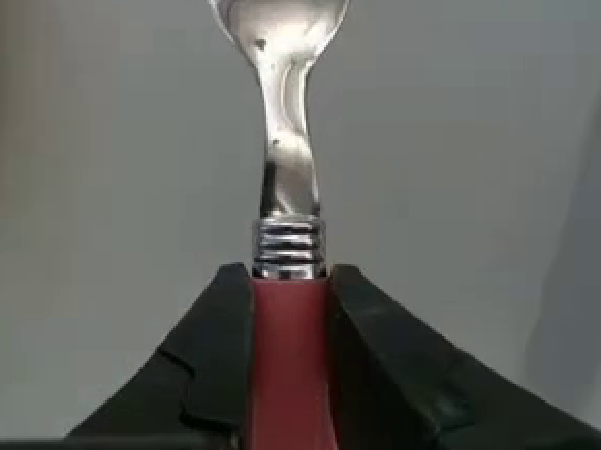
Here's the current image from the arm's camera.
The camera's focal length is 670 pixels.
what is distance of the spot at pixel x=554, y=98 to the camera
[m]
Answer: 0.176 m
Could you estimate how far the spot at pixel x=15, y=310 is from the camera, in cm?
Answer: 21.4 cm
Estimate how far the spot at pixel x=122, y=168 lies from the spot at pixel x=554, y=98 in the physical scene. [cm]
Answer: 12.2 cm
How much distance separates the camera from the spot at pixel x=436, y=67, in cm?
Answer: 18.0 cm
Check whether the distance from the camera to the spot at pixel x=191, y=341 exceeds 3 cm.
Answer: Yes
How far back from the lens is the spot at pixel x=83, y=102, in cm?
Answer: 19.8 cm
